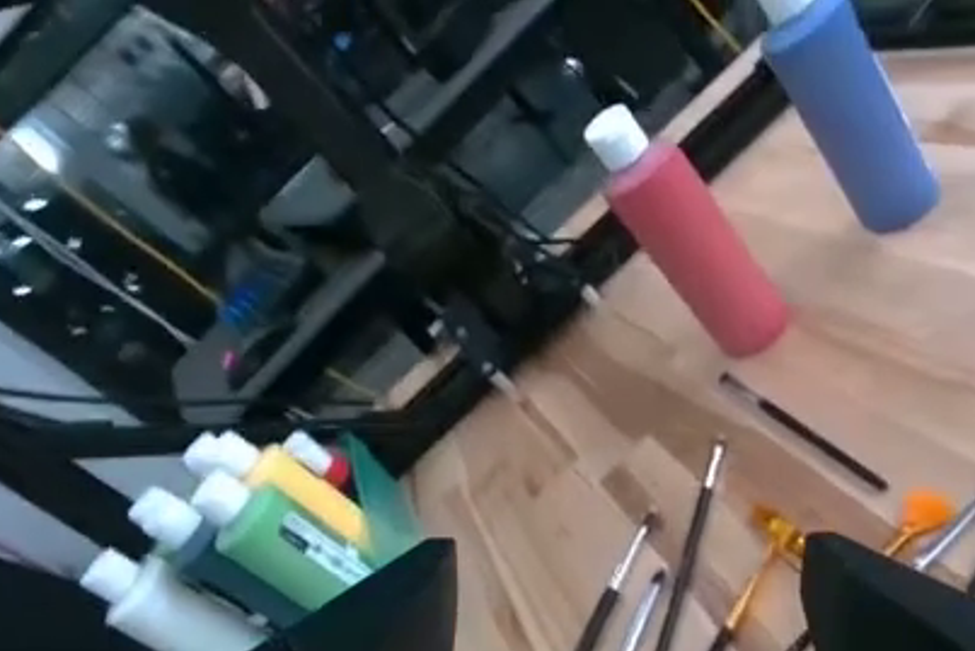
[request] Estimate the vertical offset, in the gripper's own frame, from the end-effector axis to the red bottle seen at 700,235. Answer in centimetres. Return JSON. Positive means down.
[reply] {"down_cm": -0.2}
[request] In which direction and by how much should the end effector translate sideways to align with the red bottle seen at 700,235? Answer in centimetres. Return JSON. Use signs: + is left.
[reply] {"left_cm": -6.2}
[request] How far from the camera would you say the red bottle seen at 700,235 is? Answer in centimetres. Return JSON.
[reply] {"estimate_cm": 44.0}
